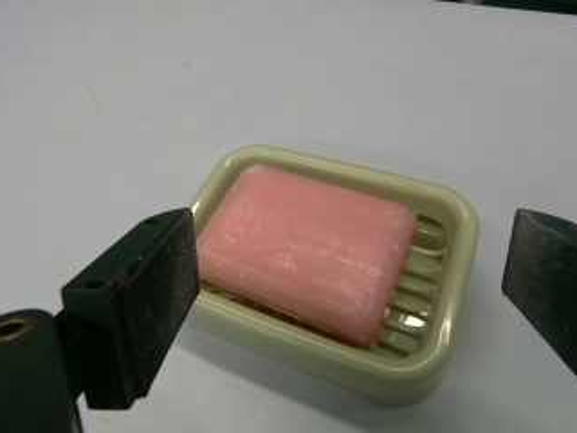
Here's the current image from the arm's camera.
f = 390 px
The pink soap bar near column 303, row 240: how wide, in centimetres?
It's about 5.2 cm across.
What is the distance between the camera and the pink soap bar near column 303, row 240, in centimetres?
14.6 cm, roughly.
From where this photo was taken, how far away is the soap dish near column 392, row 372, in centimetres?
Roughly 12.8 cm from the viewpoint.
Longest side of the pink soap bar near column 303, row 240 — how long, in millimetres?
About 76 mm.
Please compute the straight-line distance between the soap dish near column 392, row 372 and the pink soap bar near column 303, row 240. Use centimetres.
About 5.5 cm apart.
